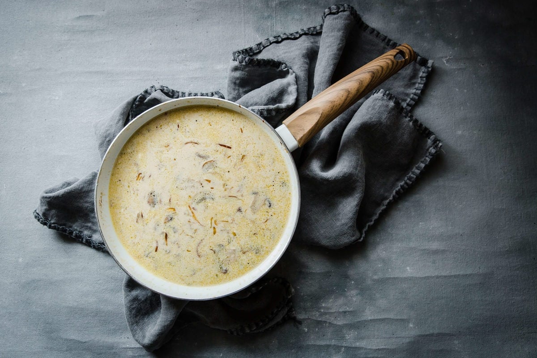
Can you estimate how wide the saucepan at pixel (x=283, y=145) actually is? Tell me briefly.
0.167 metres wide.
Is the wooden handle's width under 0.04 metres?
yes
Find the distance between the saucepan at pixel (x=283, y=145) and the wooden handle at pixel (x=346, y=94). Answer in a sentence.
It's about 0.081 metres.
Need the bigger of the wooden handle and the saucepan at pixel (x=283, y=145). Tell me briefly.
Probably the saucepan.
